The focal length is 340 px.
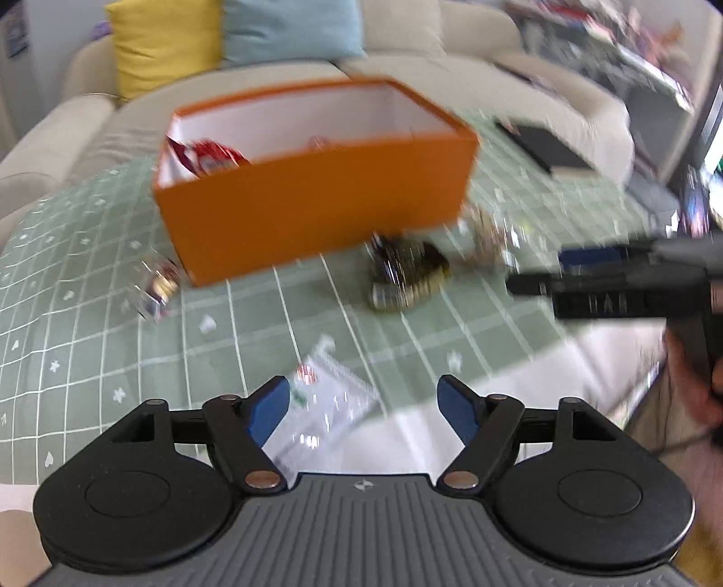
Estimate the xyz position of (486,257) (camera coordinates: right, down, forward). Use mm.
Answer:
(116, -41, 300)

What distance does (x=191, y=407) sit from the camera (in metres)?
0.226

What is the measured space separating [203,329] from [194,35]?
3.346 feet

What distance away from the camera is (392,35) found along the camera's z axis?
883 mm

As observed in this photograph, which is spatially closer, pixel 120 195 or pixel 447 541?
pixel 447 541

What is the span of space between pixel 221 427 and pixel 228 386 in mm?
176

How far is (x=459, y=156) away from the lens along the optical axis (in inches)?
11.09

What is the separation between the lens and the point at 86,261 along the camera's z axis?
31.5 centimetres

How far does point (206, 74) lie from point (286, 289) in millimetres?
908

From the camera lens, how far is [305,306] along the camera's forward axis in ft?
0.949

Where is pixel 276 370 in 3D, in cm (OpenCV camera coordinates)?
(-6.7, 5.3, 25.1)

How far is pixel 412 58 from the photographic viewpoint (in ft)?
2.818

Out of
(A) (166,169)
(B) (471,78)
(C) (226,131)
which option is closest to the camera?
(A) (166,169)

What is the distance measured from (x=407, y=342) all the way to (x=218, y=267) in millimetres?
176

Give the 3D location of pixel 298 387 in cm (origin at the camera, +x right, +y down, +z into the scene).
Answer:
(-4.7, 6.3, 23.7)

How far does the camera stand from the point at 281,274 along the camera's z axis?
31.0 cm

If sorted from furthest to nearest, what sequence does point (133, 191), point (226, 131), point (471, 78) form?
point (471, 78), point (133, 191), point (226, 131)

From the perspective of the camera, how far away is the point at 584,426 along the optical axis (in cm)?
7.8

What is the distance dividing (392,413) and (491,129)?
1.916 feet

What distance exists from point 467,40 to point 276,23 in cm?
82.4

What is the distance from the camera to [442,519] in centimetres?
4.9

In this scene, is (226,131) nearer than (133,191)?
Yes
